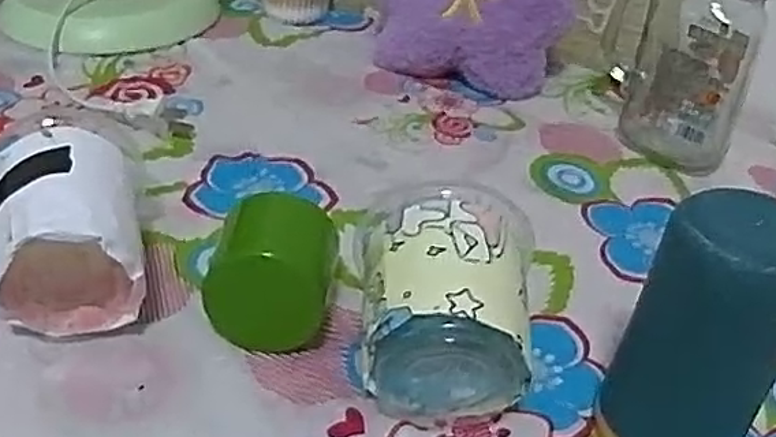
Is it accurate to tell a viewer of this photo that the tall teal cup near (712,331) sits on the left side of the small green cup near (268,272)? No.
After turning this image a quarter turn counterclockwise, is the tall teal cup near (712,331) above or below the yellow cartoon sleeve near (446,303)? Above.
To close the gap between the yellow cartoon sleeve near (446,303) and the small green cup near (268,272) by moving only the yellow cartoon sleeve near (446,303), which way should the arm slide it in the image, left or right? Left.
Using clock directions with 12 straight ahead, is the white paper-wrapped cup near (70,235) nearer 3 o'clock or 9 o'clock for someone behind the camera facing the same way? 9 o'clock.
